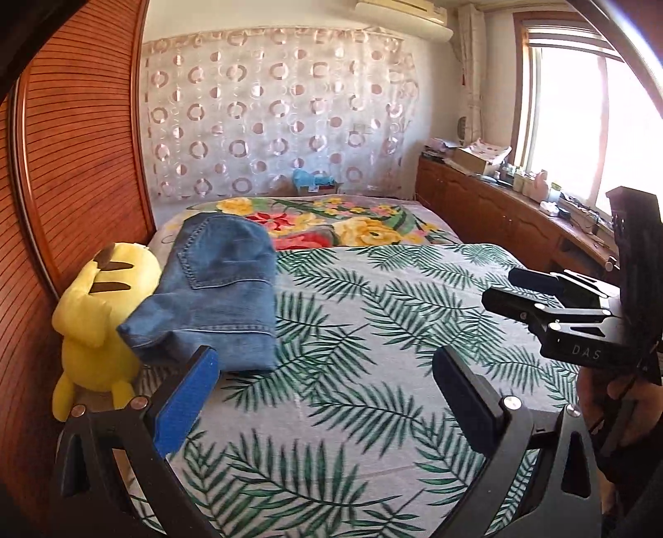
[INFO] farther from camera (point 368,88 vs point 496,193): point 368,88
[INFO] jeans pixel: 216,290
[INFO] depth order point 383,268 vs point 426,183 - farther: point 426,183
